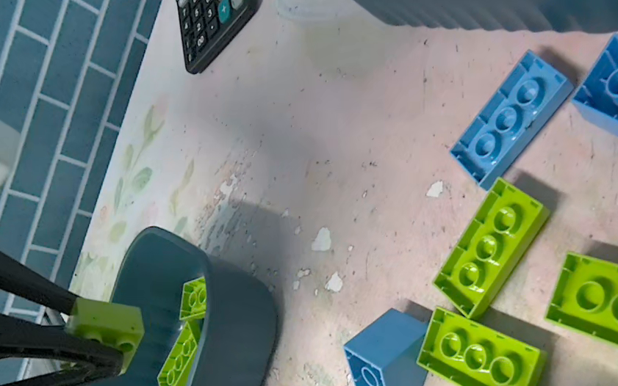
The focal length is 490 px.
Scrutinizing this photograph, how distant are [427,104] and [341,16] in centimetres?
13.8

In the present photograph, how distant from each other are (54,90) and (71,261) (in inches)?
9.02

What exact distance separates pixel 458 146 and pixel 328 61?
0.568 feet

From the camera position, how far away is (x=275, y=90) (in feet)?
1.560

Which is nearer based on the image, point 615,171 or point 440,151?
point 615,171

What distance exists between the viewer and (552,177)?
0.783 feet

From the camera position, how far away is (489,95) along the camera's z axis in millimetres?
287

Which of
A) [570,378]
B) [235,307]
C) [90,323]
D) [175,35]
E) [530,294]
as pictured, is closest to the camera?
[570,378]

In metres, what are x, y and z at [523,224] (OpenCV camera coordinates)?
(0.107, 0.015, 0.233)

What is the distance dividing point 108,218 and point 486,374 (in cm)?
60.6

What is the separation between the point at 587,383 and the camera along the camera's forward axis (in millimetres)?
192

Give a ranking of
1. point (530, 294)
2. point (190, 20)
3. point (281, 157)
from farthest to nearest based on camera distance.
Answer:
point (190, 20) → point (281, 157) → point (530, 294)

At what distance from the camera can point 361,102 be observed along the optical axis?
0.376 meters

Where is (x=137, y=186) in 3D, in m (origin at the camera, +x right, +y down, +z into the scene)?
(-0.201, 0.000, 0.666)

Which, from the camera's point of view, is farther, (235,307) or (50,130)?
(50,130)

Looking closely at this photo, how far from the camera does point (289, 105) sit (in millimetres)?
450

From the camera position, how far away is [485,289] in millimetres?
233

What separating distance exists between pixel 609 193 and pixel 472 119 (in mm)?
96

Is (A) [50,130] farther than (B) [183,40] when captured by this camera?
Yes

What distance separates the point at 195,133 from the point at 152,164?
0.098 metres

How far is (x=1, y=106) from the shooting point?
74.2 centimetres

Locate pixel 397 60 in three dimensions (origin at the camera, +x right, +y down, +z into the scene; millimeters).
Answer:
(65, -83, 357)

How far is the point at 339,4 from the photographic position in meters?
0.435
